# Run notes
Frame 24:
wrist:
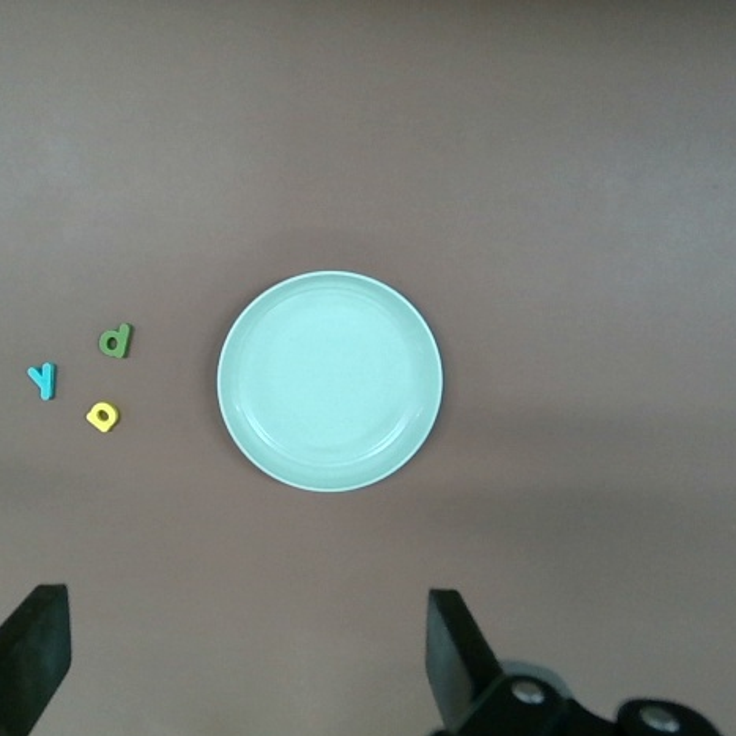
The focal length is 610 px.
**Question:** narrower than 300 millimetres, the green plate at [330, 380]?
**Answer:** yes

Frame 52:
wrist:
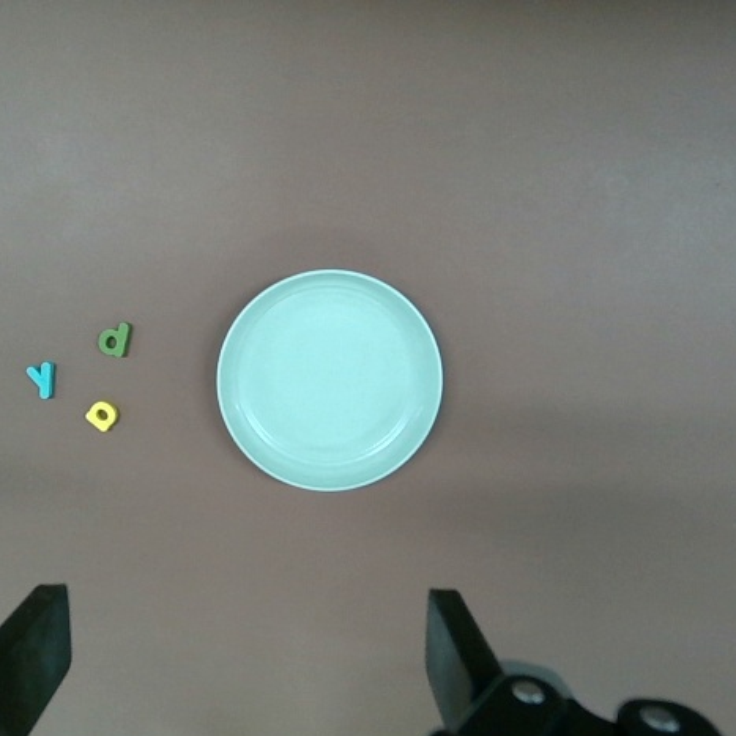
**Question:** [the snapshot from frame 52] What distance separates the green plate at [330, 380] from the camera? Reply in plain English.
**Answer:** The camera sees the green plate at [330, 380] at a depth of 560 millimetres.

